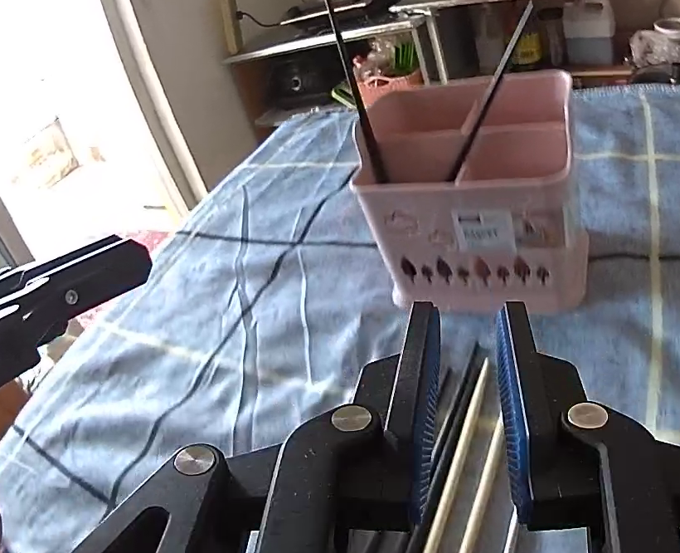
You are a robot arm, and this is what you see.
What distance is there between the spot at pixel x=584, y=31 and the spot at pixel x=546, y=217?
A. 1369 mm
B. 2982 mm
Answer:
A.
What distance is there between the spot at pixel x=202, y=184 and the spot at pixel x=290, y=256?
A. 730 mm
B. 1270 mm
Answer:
B.
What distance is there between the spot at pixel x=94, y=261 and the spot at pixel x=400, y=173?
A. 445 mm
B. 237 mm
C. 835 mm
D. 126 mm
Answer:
B.
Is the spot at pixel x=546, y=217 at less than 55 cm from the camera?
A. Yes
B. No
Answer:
A.
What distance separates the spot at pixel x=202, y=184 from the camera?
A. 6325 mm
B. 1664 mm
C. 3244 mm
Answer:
B.
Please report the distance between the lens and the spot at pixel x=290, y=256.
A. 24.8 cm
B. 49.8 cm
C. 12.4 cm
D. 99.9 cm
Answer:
B.
